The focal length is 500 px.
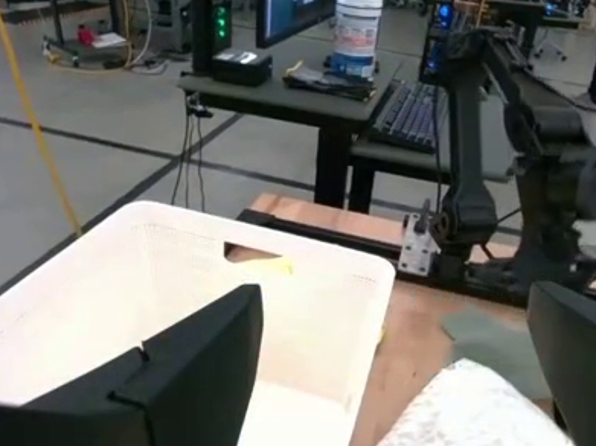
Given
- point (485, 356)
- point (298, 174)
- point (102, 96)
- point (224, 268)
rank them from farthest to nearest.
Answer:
point (102, 96), point (298, 174), point (485, 356), point (224, 268)

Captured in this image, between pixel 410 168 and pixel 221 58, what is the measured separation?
20.00 inches

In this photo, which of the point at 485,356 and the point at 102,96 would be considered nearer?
the point at 485,356

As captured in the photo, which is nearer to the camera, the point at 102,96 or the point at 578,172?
the point at 578,172

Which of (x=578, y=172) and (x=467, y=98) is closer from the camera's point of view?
(x=578, y=172)

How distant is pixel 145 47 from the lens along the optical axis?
473.6 centimetres

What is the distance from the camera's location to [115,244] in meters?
0.536

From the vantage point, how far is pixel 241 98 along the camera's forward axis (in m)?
1.140

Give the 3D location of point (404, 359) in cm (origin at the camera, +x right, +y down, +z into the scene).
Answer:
(14.8, 19.0, 67.4)

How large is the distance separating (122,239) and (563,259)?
0.479 meters

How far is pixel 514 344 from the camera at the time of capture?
70.2 centimetres

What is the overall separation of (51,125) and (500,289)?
337.0 centimetres

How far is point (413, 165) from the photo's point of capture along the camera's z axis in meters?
1.083

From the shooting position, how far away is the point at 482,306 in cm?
77.4

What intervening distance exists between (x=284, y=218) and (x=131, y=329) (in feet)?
1.420

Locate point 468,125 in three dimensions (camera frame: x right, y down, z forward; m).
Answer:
(0.262, -0.149, 0.732)

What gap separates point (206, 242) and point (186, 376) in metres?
0.494

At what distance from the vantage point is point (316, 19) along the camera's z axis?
4.077 ft

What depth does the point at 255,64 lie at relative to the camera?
1.149 metres

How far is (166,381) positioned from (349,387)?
549mm

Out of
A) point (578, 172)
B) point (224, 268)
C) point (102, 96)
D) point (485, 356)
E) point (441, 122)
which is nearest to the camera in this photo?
point (578, 172)

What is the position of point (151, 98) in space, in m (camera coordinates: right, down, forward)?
(-1.135, -0.979, 3.968)

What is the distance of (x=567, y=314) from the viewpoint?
0.085m
